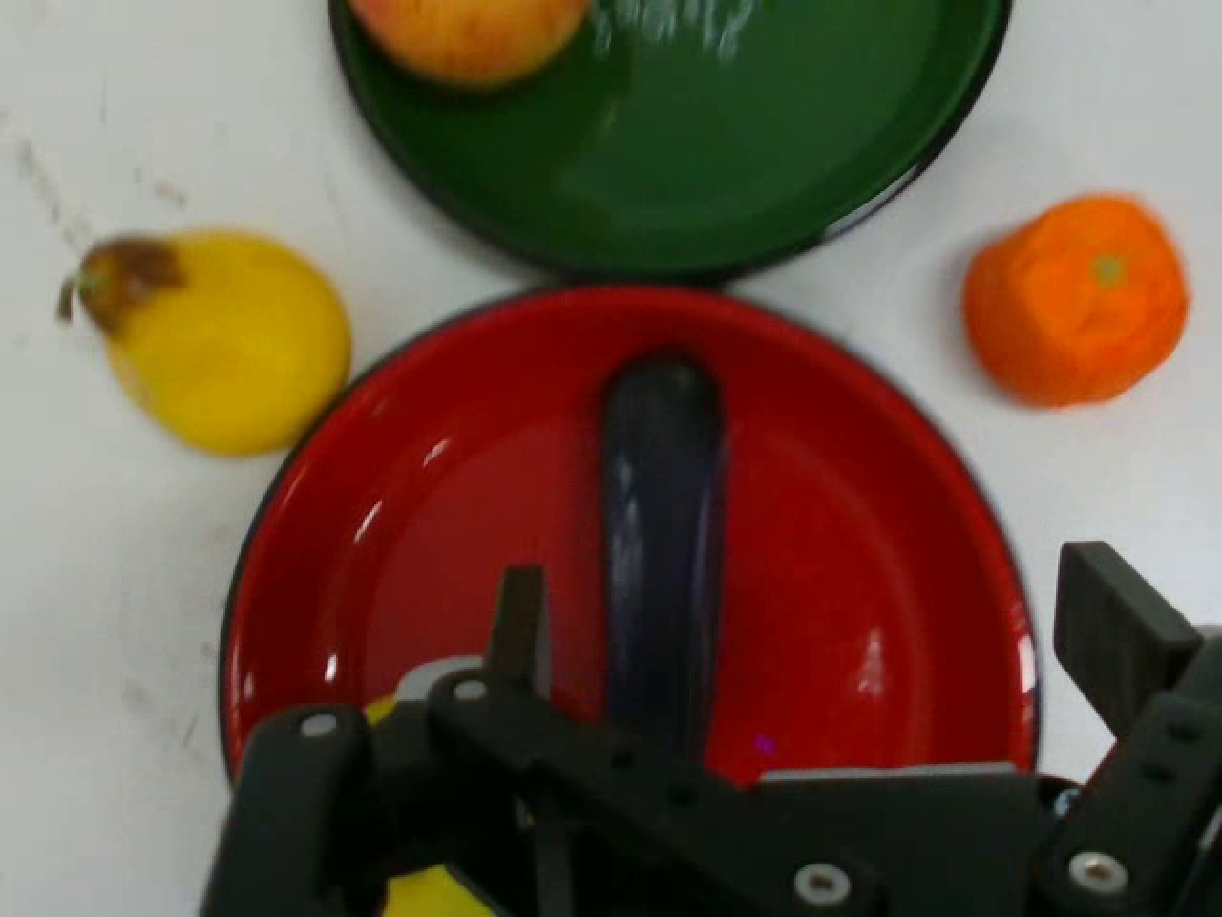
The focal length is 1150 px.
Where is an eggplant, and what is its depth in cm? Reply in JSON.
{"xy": [663, 516], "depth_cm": 33.8}
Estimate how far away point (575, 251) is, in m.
0.363
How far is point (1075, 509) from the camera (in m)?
0.361
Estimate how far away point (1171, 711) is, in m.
0.116
